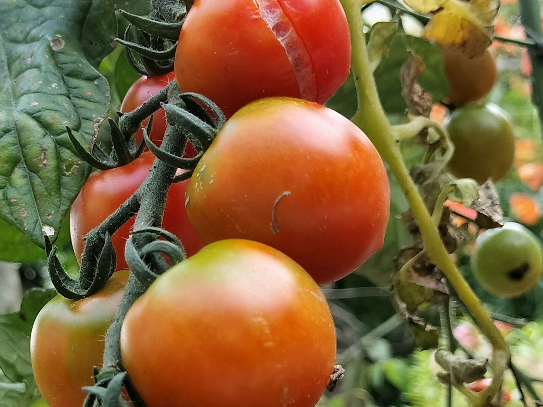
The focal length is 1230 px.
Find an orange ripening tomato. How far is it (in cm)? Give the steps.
Position in the image: (231, 343)
Edges: (122, 361), (334, 328)
Size in pixels = sqrt((334 - 122)**2 + (361 - 328)**2) = 215 px
True size ~ 4.2 cm
Depth = focal length * true size / size in pixels = 1230 * 4.2 / 215 = 24.0 cm
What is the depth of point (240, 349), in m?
0.233
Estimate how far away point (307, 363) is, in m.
0.244
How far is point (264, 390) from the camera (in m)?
0.239
